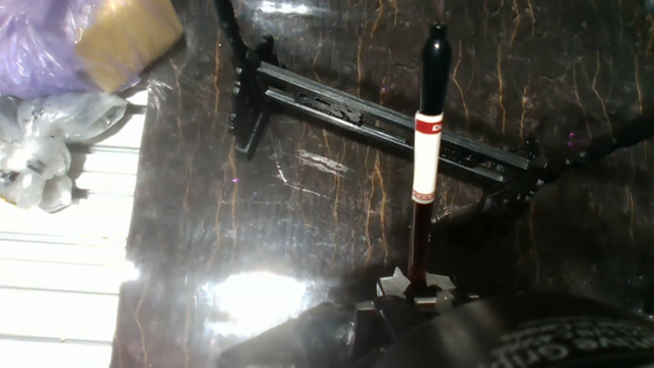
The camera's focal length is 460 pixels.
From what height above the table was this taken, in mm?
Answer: The camera is at 452 millimeters.
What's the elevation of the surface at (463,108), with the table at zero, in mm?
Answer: Its height is 0 millimeters.
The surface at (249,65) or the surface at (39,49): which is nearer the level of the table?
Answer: The surface at (39,49) is lower.
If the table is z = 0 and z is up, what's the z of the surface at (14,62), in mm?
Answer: It's 84 millimeters up.
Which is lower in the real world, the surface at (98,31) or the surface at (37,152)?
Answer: It's the surface at (37,152).
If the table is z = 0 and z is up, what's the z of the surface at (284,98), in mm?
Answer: Its height is 78 millimeters.
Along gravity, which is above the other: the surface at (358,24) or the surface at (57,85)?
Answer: The surface at (57,85) is higher.
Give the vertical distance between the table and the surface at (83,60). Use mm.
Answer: Its height is 79 millimeters.
